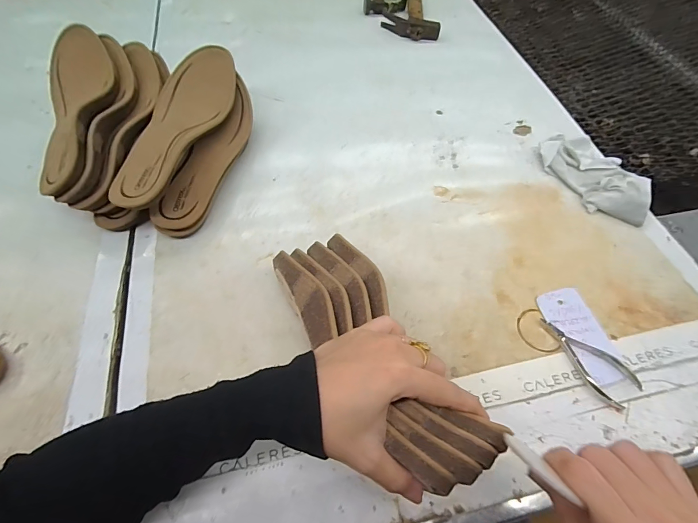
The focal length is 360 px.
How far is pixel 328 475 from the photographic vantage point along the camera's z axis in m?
0.31

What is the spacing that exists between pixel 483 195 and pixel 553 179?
0.352 feet

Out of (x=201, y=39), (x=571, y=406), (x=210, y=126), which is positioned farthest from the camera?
(x=201, y=39)

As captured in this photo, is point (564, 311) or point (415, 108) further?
point (415, 108)

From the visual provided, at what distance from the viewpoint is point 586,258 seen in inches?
17.04

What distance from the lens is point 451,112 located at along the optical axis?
568mm

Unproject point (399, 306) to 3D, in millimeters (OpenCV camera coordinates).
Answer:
(56, 49, 397)

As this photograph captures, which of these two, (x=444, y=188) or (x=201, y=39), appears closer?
(x=444, y=188)

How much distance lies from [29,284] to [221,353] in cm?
23.5

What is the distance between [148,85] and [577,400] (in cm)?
62.8

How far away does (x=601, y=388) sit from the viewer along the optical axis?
34.9cm

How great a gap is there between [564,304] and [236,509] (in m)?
0.38

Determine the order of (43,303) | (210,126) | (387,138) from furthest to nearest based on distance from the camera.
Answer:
(387,138) > (210,126) > (43,303)

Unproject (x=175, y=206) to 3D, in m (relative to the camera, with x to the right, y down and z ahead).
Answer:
(-0.202, -0.065, 0.420)

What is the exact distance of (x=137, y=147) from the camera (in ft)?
1.42

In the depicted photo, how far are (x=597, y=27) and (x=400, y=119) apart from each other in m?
0.62

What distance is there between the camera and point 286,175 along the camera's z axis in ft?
1.59

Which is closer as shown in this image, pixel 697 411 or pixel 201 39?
pixel 697 411

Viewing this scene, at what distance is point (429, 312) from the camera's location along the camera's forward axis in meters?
0.39

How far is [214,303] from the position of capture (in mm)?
385

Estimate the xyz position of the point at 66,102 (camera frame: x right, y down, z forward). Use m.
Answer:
(-0.361, -0.204, 0.461)

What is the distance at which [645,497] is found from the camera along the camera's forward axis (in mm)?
197

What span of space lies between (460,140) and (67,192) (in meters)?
0.50
